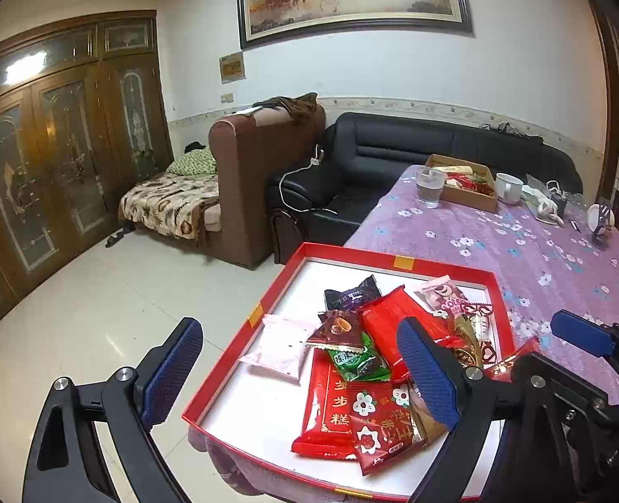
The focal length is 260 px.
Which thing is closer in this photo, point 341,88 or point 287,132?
point 287,132

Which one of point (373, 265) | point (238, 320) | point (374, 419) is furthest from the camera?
point (238, 320)

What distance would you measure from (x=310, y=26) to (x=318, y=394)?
2.224m

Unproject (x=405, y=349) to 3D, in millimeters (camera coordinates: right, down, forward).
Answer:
(41, 42, 99)

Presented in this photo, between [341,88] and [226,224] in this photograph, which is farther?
[341,88]

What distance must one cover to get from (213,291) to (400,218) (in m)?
1.241

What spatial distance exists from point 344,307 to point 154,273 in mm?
1729

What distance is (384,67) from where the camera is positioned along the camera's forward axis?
142.6 centimetres

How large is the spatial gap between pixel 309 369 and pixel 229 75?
8.553 feet

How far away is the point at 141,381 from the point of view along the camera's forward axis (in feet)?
0.193

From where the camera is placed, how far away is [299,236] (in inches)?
56.81

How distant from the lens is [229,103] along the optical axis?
214.1 cm

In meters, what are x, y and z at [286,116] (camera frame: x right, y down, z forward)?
(-0.127, -0.787, 1.361)

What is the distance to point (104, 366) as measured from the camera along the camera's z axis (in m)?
0.917

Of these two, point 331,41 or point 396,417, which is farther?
point 331,41

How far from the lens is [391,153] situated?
149.4 centimetres

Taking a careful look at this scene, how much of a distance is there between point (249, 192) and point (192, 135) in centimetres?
191.1

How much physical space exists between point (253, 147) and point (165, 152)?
217.8cm

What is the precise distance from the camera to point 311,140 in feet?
5.261

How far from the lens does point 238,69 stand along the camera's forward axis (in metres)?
1.888

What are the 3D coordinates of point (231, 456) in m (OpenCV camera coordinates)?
(-0.062, 0.171, 0.157)

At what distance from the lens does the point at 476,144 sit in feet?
4.083

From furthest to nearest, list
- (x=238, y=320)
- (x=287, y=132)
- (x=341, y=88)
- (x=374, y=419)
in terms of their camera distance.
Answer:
(x=341, y=88)
(x=287, y=132)
(x=238, y=320)
(x=374, y=419)
